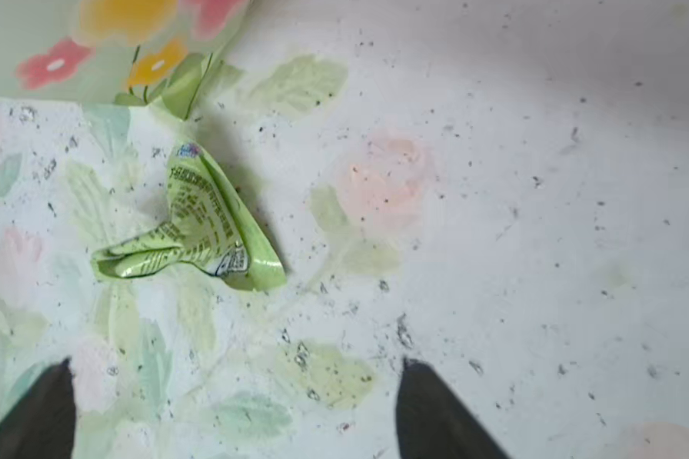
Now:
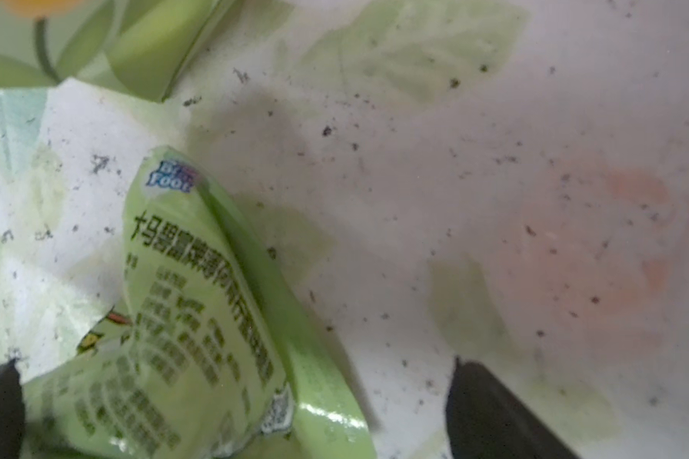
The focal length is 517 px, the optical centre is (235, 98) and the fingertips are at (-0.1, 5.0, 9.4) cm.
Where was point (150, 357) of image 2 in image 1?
[177, 212]
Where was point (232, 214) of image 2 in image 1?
[215, 167]
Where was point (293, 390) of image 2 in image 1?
[248, 252]
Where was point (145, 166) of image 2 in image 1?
[176, 148]
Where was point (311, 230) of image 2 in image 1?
[255, 177]
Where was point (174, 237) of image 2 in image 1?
[187, 174]
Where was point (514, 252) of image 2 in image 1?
[348, 181]
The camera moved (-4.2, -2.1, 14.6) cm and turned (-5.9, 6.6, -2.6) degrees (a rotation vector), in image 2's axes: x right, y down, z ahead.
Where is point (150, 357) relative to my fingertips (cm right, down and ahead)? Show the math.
Match in image 1: (177, 212)
Lens distortion: small
With the camera's turn undone = (177, 212) rotated by (5.9, -6.6, 2.6) degrees = (113, 155)
Disparity in y = 155 − 357 = -202 px
Pixels from centre = 155 − 98 = 57 px
Depth = (focal length × move down − pixels from centre × move ahead) ÷ disparity = (517 × (-2.1) − 57 × 14.6) ÷ (-202) = (-1085.7 − 832.2) ÷ (-202) = -1917.9 ÷ (-202) = 9.5 cm
Right of the camera ≈ -1.6 cm
Down from the camera ≈ 4.4 cm
Offset = (right, down, depth) − fingertips = (-1.6, 4.4, 9.5) − (-0.1, 5.0, 9.4) = (-1.5, -0.6, 0.1) cm
Would the fingertips close on that exact spot? yes
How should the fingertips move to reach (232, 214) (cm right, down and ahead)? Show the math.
Match in image 1: (215, 167)
Lens distortion: small
With the camera's turn undone = (215, 167) rotated by (5.9, -6.6, 2.6) degrees = (153, 111)
Disparity in y = 111 − 214 = -103 px
Pixels from centre = 111 − 98 = 13 px
Depth = (focal length × move down − pixels from centre × move ahead) ÷ disparity = (517 × (-2.1) − 13 × 14.6) ÷ (-103) = (-1085.7 − 189.8) ÷ (-103) = -1275.5 ÷ (-103) = 12.4 cm
Right of the camera ≈ -0.1 cm
Down from the camera ≈ 2.6 cm
Offset = (right, down, depth) − fingertips = (-0.1, 2.6, 12.4) − (-0.1, 5.0, 9.4) = (0.0, -2.4, 3.0) cm
Would the fingertips close on that exact spot? no
